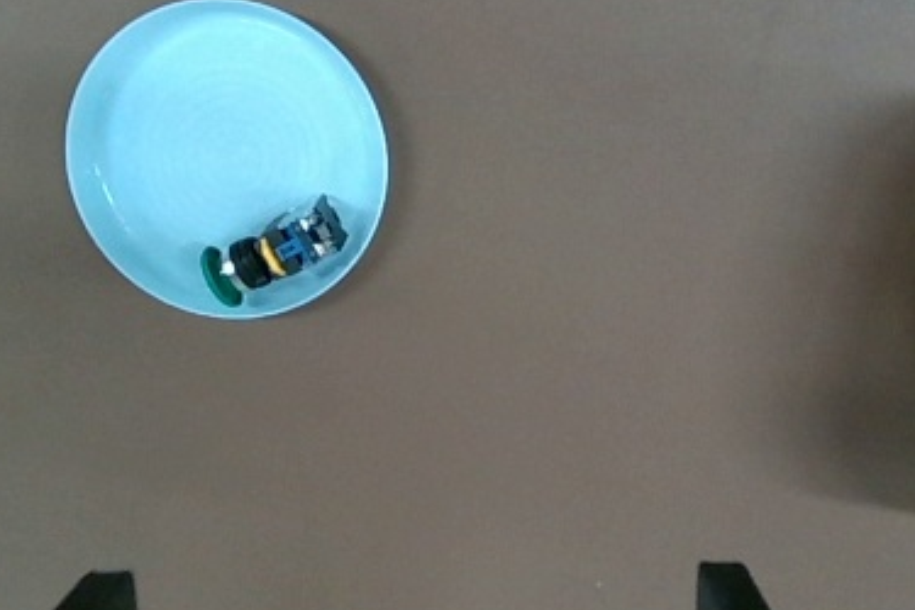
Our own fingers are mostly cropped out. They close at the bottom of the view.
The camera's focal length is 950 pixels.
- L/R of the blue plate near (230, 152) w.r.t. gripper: left
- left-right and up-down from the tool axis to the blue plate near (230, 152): left by 0.138 meters, up by 0.072 meters
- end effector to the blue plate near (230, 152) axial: 0.393 meters
